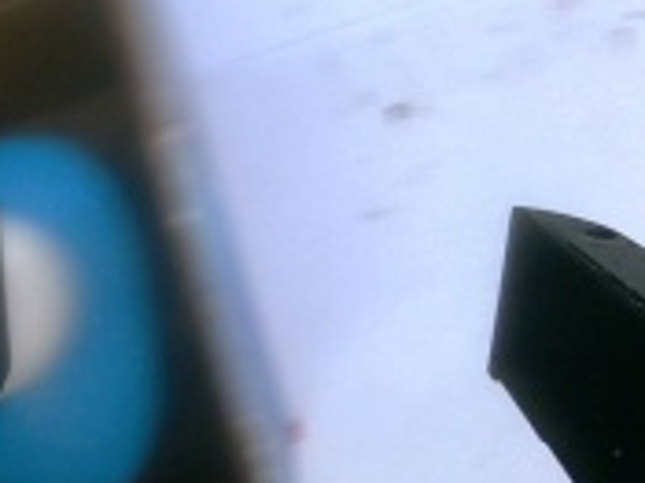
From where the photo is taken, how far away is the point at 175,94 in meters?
0.32

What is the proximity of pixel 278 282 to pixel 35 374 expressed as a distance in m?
0.16

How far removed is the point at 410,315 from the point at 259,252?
6.5 centimetres

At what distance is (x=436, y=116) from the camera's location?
0.33 meters

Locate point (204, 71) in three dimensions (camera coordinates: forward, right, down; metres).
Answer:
(0.322, -0.048, -0.069)

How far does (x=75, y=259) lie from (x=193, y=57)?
0.534ft

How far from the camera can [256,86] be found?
12.73 inches

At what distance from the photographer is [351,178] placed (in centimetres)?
32.7

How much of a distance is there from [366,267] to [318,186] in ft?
0.12

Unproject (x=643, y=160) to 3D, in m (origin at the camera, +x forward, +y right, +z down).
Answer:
(0.335, 0.121, -0.031)

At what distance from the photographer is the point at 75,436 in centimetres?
17.8

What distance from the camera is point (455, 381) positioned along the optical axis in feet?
1.09

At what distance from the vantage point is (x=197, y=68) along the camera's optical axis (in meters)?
0.32

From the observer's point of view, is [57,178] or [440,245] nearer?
[57,178]

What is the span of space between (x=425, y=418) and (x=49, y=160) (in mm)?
199

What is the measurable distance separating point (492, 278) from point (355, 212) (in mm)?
59

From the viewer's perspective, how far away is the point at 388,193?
32.8cm

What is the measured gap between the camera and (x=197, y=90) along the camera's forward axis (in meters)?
0.32

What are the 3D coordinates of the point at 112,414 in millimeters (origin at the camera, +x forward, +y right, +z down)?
(180, -48, 40)

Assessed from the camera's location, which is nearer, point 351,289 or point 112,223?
point 112,223

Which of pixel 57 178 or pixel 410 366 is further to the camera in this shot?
pixel 410 366
